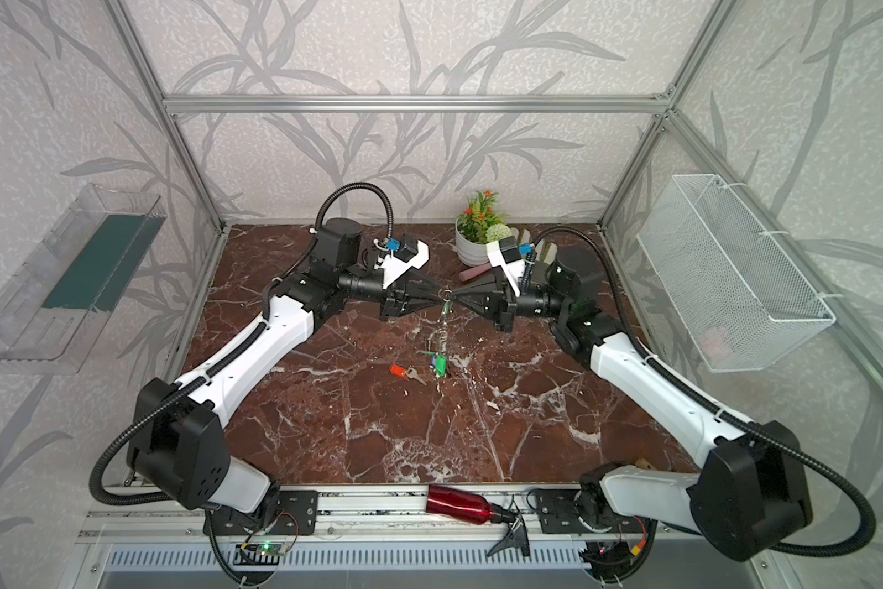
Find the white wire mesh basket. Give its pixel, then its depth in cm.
(741, 302), 64.7 cm
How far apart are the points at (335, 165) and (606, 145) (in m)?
0.735
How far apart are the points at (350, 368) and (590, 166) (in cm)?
85.6
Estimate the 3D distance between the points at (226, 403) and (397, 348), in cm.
56.0
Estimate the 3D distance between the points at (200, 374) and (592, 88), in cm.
101.4
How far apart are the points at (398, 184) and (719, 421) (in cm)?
91.1
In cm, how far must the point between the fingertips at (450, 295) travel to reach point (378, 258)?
15.1
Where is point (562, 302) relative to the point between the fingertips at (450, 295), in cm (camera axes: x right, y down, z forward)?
17.0, 0.8, -4.5
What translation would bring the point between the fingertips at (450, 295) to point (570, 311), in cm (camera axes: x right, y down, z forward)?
17.1, 1.8, -7.4
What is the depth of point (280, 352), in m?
0.537
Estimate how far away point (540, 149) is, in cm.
110.8
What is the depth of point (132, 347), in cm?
89.2
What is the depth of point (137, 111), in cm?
91.1
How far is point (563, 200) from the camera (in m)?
1.240
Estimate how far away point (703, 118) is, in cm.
90.5
